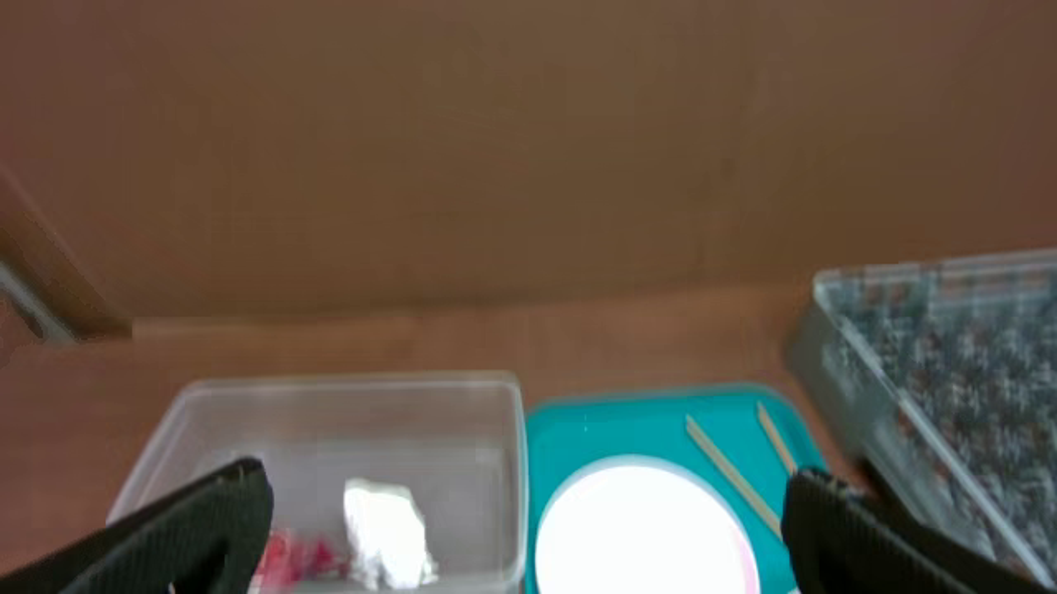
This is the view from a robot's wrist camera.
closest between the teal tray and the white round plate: The white round plate.
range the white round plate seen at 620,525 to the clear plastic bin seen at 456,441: 18.0 centimeters.
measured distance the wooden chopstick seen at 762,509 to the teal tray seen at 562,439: 20.2 centimeters.
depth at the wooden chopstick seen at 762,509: 50.6 centimeters.
